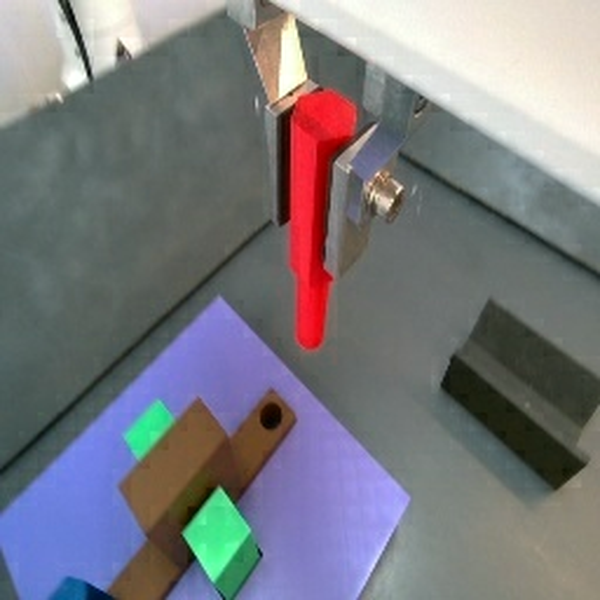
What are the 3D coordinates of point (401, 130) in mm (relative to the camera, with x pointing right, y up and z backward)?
(31, 37, -104)

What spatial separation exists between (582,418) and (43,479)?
0.49 meters

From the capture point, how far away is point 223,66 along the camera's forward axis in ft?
1.55

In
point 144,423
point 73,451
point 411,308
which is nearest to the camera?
point 144,423

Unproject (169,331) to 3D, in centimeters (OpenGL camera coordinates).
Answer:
(-14.5, -2.6, -43.2)

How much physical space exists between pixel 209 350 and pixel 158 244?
0.14 m

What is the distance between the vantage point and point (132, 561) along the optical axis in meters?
0.25

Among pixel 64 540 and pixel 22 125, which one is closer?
pixel 64 540

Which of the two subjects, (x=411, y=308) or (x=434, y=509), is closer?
(x=434, y=509)

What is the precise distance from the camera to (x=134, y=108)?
1.372 ft

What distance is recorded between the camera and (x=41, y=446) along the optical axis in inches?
14.48

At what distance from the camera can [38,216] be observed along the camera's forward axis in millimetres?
369

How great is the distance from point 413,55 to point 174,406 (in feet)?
0.99

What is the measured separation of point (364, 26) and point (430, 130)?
1.757 ft

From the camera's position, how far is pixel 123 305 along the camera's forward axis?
0.41 m

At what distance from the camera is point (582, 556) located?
1.004 feet

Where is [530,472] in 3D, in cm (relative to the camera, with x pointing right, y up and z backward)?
(22.3, -11.9, -34.0)

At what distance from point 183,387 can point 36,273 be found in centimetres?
18.4

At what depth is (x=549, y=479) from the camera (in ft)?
1.08

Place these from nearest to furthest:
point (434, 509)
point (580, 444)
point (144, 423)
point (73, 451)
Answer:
point (144, 423) < point (73, 451) < point (434, 509) < point (580, 444)

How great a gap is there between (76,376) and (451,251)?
459mm

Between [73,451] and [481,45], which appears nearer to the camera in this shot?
[481,45]

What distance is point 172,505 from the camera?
0.21m
